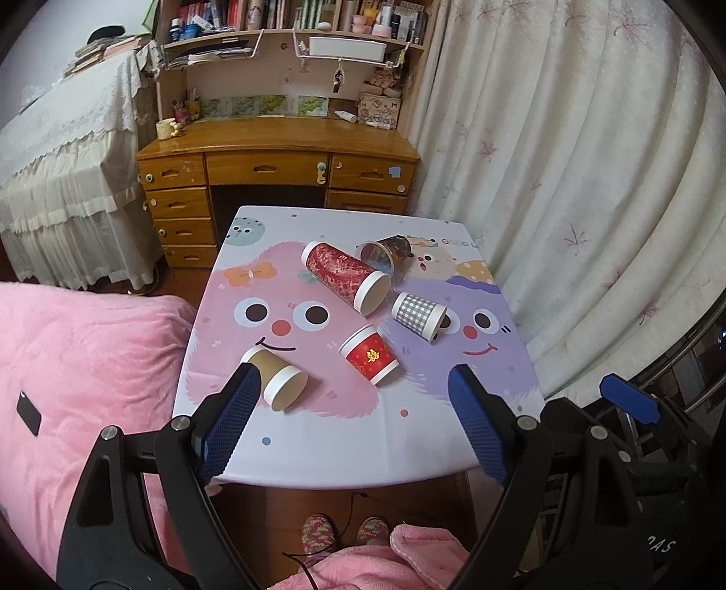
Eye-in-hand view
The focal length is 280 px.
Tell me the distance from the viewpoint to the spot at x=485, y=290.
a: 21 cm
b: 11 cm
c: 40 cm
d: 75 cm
d
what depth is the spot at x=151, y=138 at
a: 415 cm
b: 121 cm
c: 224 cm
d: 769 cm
b
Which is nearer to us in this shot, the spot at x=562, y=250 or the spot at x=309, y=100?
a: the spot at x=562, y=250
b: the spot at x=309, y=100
a
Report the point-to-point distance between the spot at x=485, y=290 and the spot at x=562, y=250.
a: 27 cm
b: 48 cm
a
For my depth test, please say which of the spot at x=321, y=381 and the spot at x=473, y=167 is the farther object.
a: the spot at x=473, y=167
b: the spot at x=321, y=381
a
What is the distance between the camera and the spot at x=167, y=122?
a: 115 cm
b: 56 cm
a
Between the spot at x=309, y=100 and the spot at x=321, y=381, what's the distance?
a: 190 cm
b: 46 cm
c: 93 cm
a
